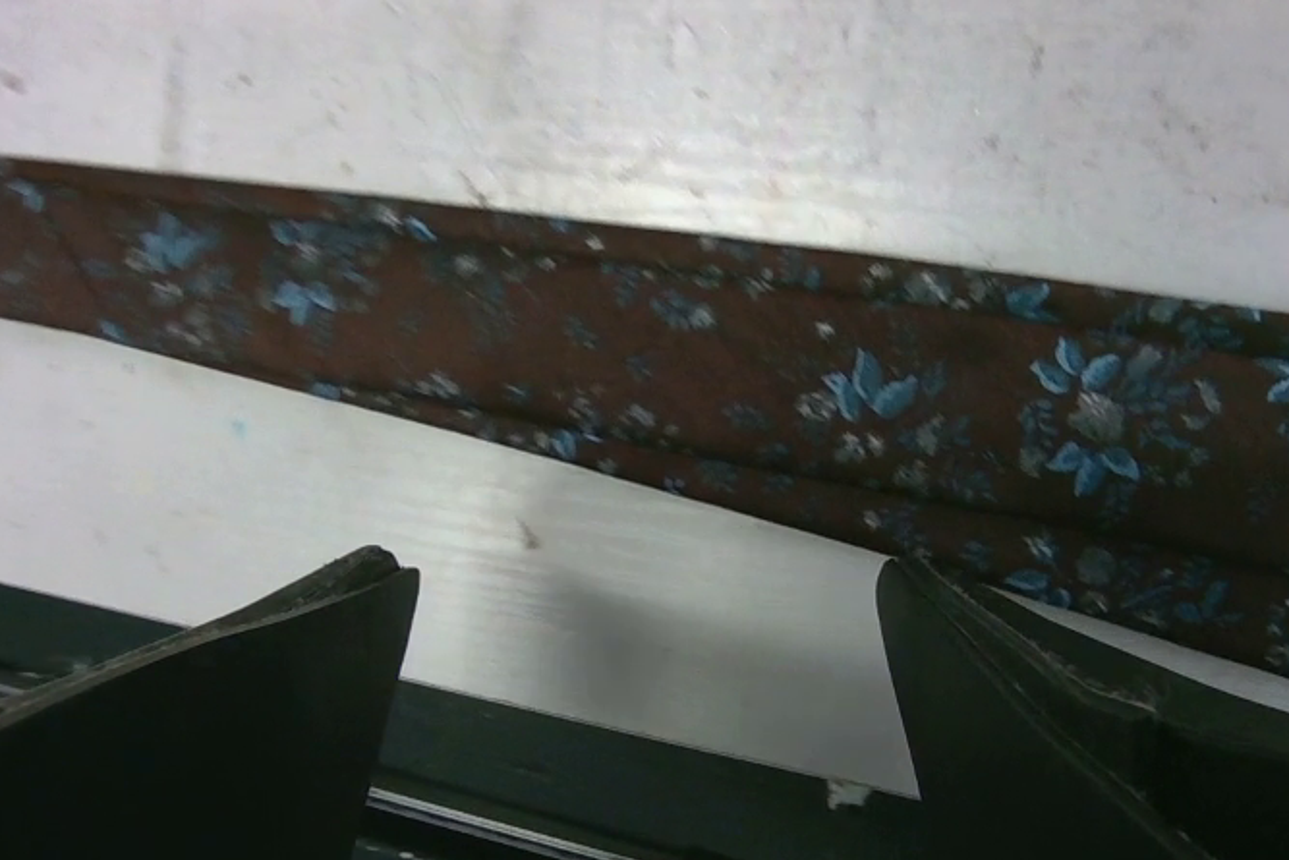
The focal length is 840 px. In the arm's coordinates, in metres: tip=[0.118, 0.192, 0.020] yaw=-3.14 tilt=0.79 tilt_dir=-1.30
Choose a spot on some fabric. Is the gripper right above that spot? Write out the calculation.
Fabric: pixel (1185, 464)
Where the gripper would land: (672, 539)
Offset right in the image ≈ 0.089 m
Offset up in the image ≈ 0.020 m
Image right, in the arm's axes = (cos(yaw), sin(yaw)) = (cos(-3.14), sin(-3.14)) = (-1.000, -0.002)
Image up, in the arm's axes = (-sin(yaw), cos(yaw)) = (0.002, -1.000)
Move = offset right × image right + offset up × image up = 0.089 × (-1.000, -0.002) + 0.020 × (0.002, -1.000) = (-0.089, -0.020) m
Target = tip + move = (0.118, 0.192) + (-0.089, -0.020) = (0.029, 0.172) m
Distance to move = √((-0.089)² + (-0.020)²) = 0.091 m
Lined up (within 0.02 m)? 0.091 ≥ 0.02, so no
